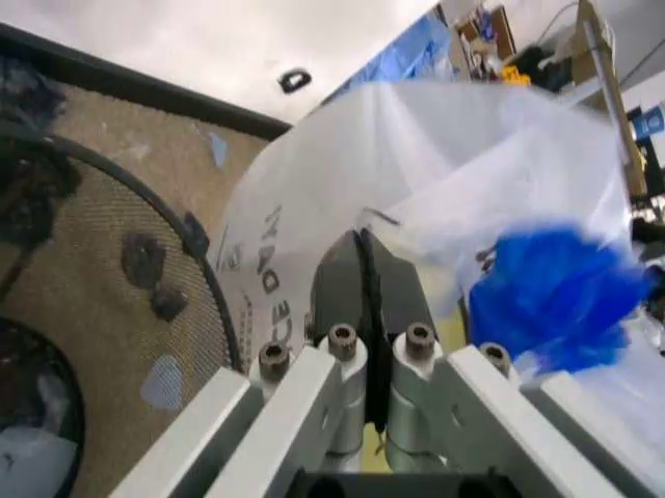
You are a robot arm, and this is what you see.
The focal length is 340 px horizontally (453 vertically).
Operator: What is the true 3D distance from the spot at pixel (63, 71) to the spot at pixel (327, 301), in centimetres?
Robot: Around 49 cm
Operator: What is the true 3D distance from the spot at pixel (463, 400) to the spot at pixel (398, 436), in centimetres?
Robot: Around 3 cm
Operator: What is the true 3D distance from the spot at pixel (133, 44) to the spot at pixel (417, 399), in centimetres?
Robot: Around 49 cm
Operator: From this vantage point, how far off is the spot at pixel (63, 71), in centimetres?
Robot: Around 42 cm
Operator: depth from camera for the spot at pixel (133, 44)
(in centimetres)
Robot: Around 42 cm
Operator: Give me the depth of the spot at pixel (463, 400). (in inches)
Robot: Around 3 in
